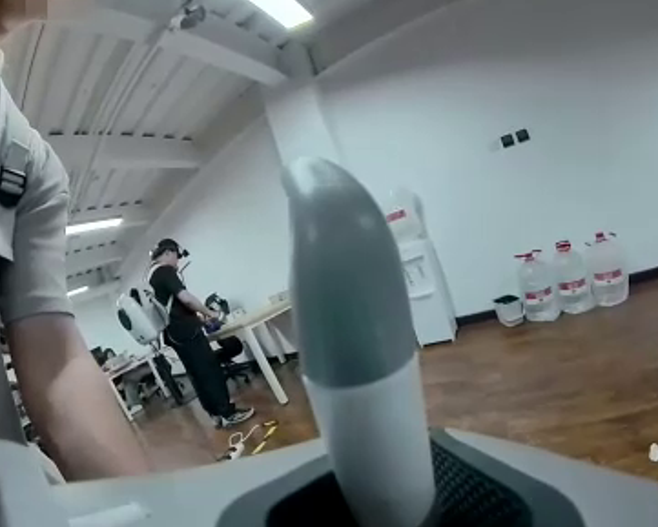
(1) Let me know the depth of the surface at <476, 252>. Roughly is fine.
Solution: 7 ft
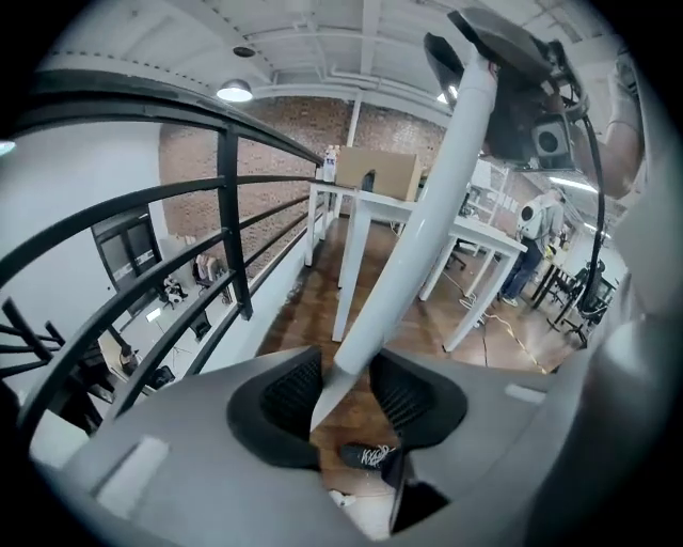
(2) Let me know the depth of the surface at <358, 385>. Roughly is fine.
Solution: 2 ft
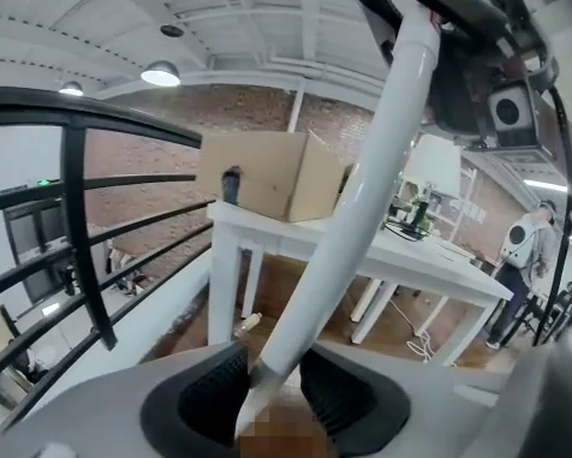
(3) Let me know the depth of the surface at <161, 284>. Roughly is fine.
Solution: 3 ft
